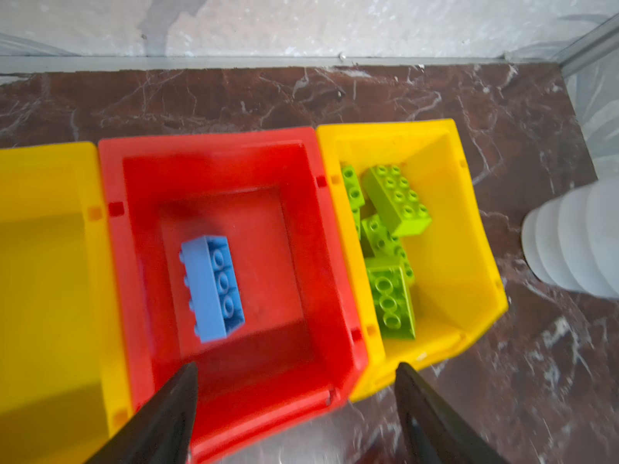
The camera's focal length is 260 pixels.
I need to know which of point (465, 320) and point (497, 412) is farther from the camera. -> point (497, 412)
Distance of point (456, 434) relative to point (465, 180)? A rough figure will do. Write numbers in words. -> eighteen centimetres
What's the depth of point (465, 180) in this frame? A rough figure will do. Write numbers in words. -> twenty-one centimetres
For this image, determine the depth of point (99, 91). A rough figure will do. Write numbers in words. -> twenty centimetres
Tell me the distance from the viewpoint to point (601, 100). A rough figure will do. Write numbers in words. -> forty-three centimetres
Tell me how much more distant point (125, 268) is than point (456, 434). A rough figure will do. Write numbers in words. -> five centimetres
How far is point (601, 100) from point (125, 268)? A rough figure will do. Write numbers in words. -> sixty-six centimetres
